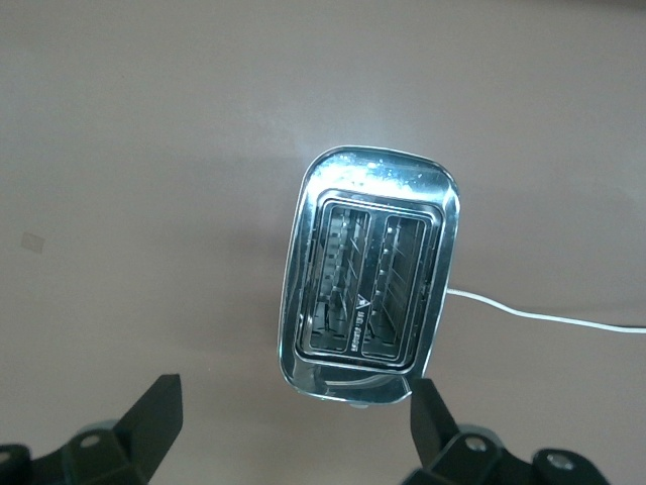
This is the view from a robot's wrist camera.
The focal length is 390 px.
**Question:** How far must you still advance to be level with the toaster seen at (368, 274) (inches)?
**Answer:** Along the tool axis, the toaster seen at (368, 274) sits beyond the tool tip by 8.2in.

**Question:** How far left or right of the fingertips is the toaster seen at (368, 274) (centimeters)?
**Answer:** Measured sideways from the fingers, the position of the toaster seen at (368, 274) is 5.4cm to the right.

